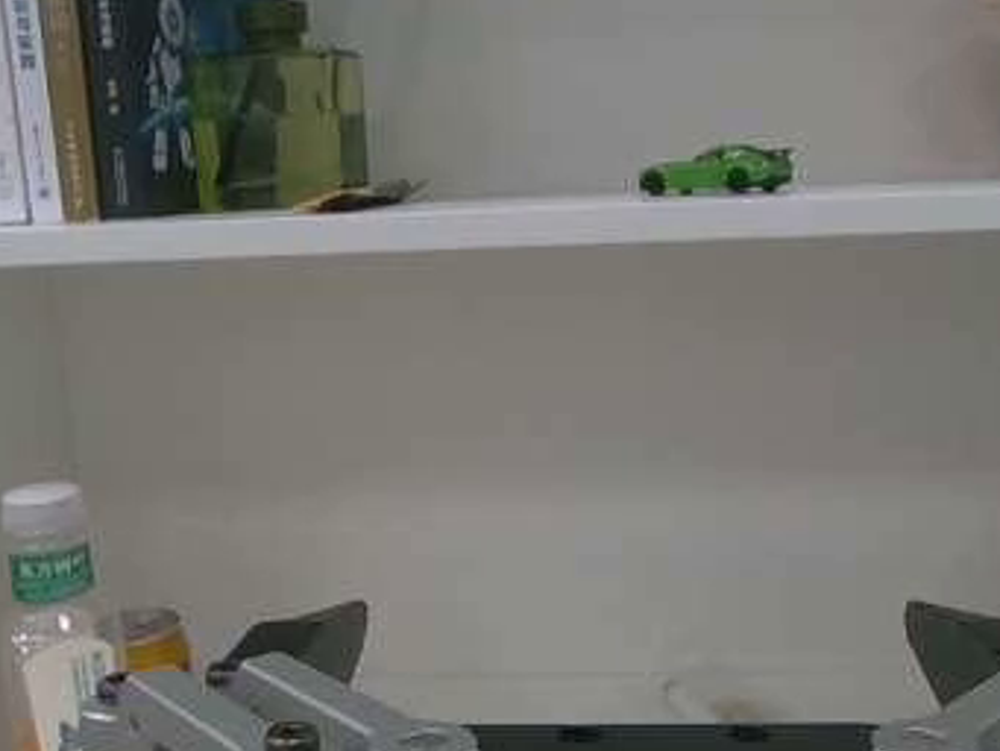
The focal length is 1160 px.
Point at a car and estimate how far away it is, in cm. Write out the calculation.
Location: (717, 174)
Edges: (640, 173), (792, 168)
Span in the image = sqrt((792 - 640)^2 + (173 - 168)^2) = 152 px
Real span: about 8.1 cm
Distance from the camera = focal length * real span / span in the image = 1160 * 8.1 / 152 = 61.8 cm
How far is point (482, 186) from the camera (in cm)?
77.8
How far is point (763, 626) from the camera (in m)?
0.815
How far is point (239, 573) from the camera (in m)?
0.839
